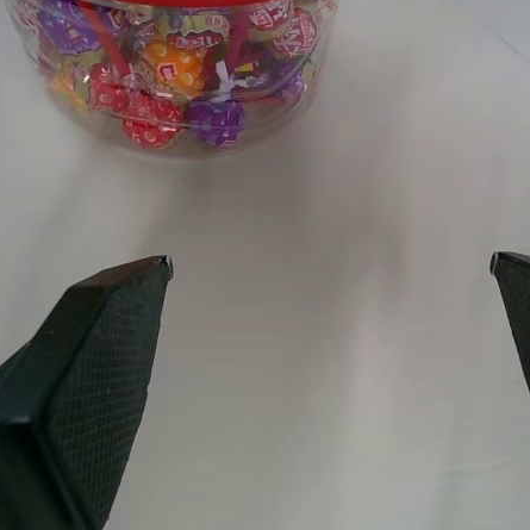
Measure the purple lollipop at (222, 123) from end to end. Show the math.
True size ≈ 2.1 cm
Opposite edges: (188, 123), (244, 123)
Apparent size = 244 - 188 = 56 px
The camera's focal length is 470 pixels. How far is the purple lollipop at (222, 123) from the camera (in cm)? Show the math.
Depth = focal length · true size / apparent size = 470 · 2.1 / 56 = 17.6 cm
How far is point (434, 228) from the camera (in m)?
0.19
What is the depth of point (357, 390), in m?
0.15
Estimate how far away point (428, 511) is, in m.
0.14
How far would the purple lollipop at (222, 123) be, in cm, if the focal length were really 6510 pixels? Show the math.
Depth = focal length · true size / apparent size = 6510 · 2.1 / 56 = 244.1 cm
